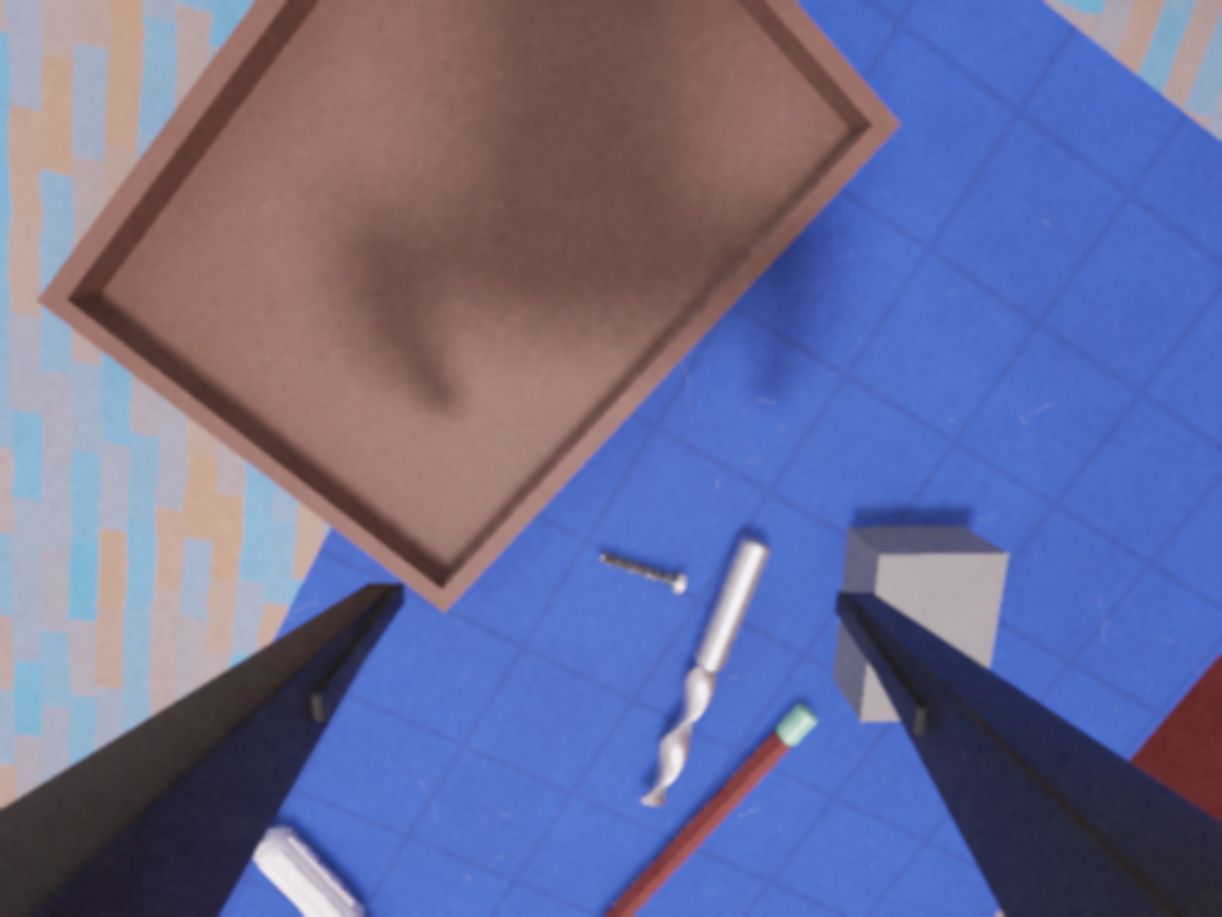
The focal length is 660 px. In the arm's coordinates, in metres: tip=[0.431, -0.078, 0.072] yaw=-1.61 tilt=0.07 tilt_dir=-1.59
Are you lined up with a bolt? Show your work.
Bolt: at (647, 571)
Going straight down, the gripper lands at: (602, 481)
Gap right in the image ≈ 0.016 m
Gap up in the image ≈ -0.030 m
Image right, in the arm's axes = (cos(yaw), sin(yaw)) = (cos(-1.61), sin(-1.61)) = (-0.039, -0.999)
Image up, in the arm's axes = (-sin(yaw), cos(yaw)) = (0.999, -0.039)
Move = gap right × image right + gap up × image up = 0.016 × (-0.039, -0.999) + (-0.030) × (0.999, -0.039) = (-0.031, -0.015) m
Target = tip + move = (0.431, -0.078) + (-0.031, -0.015) = (0.400, -0.093) m
Distance to move = √((-0.031)² + (-0.015)²) = 0.034 m
Lined up (within 0.02 m)? 0.034 ≥ 0.02, so no
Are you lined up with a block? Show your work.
Block: at (924, 586)
Going straight down, the gripper lands at: (602, 481)
Gap right in the image ≈ 0.104 m
Gap up in the image ≈ -0.027 m
Image right, in the arm's axes = (cos(yaw), sin(yaw)) = (cos(-1.61), sin(-1.61)) = (-0.039, -0.999)
Image up, in the arm's axes = (-sin(yaw), cos(yaw)) = (0.999, -0.039)
Move = gap right × image right + gap up × image up = 0.104 × (-0.039, -0.999) + (-0.027) × (0.999, -0.039) = (-0.031, -0.103) m
Target = tip + move = (0.431, -0.078) + (-0.031, -0.103) = (0.400, -0.181) m
Distance to move = √((-0.031)² + (-0.103)²) = 0.108 m
Lined up (within 0.02 m)? 0.108 ≥ 0.02, so no
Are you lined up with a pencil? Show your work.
Pencil: at (714, 810)
Going straight down, the gripper lands at: (602, 481)
Gap right in the image ≈ 0.044 m
Gap up in the image ≈ -0.128 m
Image right, in the arm's axes = (cos(yaw), sin(yaw)) = (cos(-1.61), sin(-1.61)) = (-0.039, -0.999)
Image up, in the arm's axes = (-sin(yaw), cos(yaw)) = (0.999, -0.039)
Move = gap right × image right + gap up × image up = 0.044 × (-0.039, -0.999) + (-0.128) × (0.999, -0.039) = (-0.130, -0.039) m
Target = tip + move = (0.431, -0.078) + (-0.130, -0.039) = (0.301, -0.117) m
Distance to move = √((-0.130)² + (-0.039)²) = 0.136 m
Lined up (within 0.02 m)? 0.136 ≥ 0.02, so no
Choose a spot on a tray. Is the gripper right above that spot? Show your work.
Tray: at (459, 242)
Going straight down, the gripper lands at: (602, 481)
Gap right in the image ≈ -0.045 m
Gap up in the image ≈ 0.077 m
Image right, in the arm's axes = (cos(yaw), sin(yaw)) = (cos(-1.61), sin(-1.61)) = (-0.039, -0.999)
Image up, in the arm's axes = (-sin(yaw), cos(yaw)) = (0.999, -0.039)
Move = gap right × image right + gap up × image up = -0.045 × (-0.039, -0.999) + 0.077 × (0.999, -0.039) = (0.079, 0.042) m
Target = tip + move = (0.431, -0.078) + (0.079, 0.042) = (0.510, -0.036) m
Distance to move = √(0.079² + 0.042²) = 0.089 m
Lined up (within 0.02 m)? 0.089 ≥ 0.02, so no
